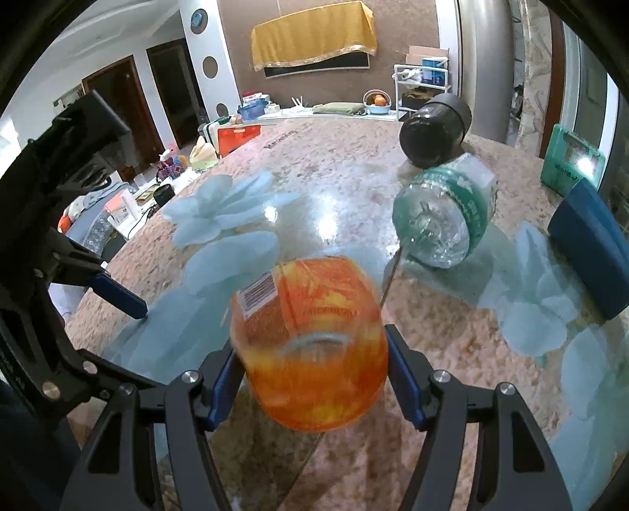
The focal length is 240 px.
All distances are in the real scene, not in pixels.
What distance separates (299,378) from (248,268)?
0.124m

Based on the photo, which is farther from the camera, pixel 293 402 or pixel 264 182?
pixel 264 182

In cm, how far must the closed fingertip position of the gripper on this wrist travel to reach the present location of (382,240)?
9.4

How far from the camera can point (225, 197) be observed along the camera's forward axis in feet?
0.890

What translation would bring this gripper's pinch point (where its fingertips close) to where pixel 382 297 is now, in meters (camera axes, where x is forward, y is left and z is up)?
(0.023, -0.042, 0.017)

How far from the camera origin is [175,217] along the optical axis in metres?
0.267

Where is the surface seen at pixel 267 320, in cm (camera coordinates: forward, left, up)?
(8.8, 1.8, -2.0)

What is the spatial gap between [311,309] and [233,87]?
3.027 metres

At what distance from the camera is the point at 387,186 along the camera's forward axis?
0.235m

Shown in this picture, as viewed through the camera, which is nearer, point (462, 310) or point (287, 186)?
point (462, 310)

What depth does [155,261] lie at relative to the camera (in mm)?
216

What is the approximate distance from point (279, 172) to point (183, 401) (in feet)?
0.931

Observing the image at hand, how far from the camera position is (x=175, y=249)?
0.730 feet

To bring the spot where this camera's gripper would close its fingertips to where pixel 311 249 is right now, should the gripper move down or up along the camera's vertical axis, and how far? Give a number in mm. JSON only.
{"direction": "up", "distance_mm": 50}

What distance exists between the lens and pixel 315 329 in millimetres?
83

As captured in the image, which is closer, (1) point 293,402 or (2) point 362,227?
(1) point 293,402

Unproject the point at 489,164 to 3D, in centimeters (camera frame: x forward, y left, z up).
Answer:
(25.4, -24.5, 14.4)

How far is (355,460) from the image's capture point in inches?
3.57

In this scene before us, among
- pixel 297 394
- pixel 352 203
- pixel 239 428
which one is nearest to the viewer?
pixel 297 394

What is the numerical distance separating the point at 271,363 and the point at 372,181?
222mm

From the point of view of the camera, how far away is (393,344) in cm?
9.4

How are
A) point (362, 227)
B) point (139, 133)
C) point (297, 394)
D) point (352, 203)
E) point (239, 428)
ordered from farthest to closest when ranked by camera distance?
point (139, 133)
point (352, 203)
point (362, 227)
point (239, 428)
point (297, 394)

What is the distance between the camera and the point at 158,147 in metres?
3.019

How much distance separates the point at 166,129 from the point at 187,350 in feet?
14.039

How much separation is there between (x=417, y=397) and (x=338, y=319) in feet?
0.130

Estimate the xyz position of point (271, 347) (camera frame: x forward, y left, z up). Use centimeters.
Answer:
(8.4, 1.7, -2.9)

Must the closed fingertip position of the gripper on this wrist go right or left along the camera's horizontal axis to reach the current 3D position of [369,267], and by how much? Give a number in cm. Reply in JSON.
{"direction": "right", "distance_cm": 3.6}
